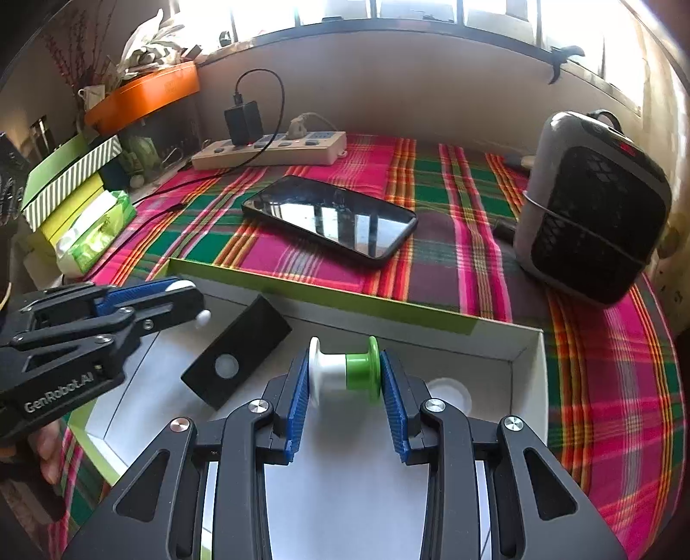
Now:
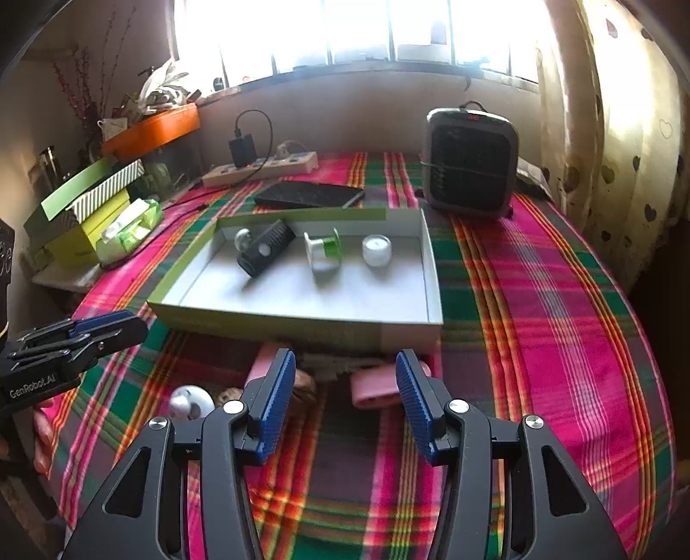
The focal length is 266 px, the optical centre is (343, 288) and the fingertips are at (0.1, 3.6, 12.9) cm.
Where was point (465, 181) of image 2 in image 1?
[584, 247]
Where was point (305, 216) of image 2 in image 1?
[312, 294]
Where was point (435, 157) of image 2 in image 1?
[557, 198]
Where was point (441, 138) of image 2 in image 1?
[576, 170]
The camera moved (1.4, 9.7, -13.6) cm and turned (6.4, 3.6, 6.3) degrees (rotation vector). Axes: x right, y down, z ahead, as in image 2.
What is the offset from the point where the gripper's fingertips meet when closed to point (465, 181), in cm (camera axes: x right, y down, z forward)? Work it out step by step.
Same point in image 1: (584, 247)
Lens distortion: too large to triangulate
Estimated depth ≈ 26.9 cm
Right of the camera ≈ 14.3 cm
Down from the camera ≈ -12.5 cm
From the fingertips = (right, down, depth) - fingertips = (14.3, -12.5, 26.9) - (0.1, 3.6, 12.9) = (14.2, -16.1, 14.0) cm
Between the fingers? no
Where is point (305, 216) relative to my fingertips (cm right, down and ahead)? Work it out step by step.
Same point in image 1: (312, 294)
Lens distortion: small
Corrected for the turn = (312, 294) rotated by (-6.4, -3.6, -6.3) degrees = (297, 328)
Disparity in y = 328 - 216 = 112 px
Pixels from centre = 328 - 288 = 40 px
Depth = (focal length × move down - pixels from centre × move ahead) / disparity = (266 × 9.7 - 40 × (-13.6)) / 112 = (2580.2 - (-544)) / 112 = 3124.2 / 112 = 27.9 cm
Right of the camera ≈ -4.1 cm
Down from the camera ≈ -7.9 cm
From the fingertips = (right, down, depth) - fingertips = (-4.1, -7.9, 27.9) - (0.1, 3.6, 12.9) = (-4.2, -11.5, 15.0) cm
Between the fingers? no
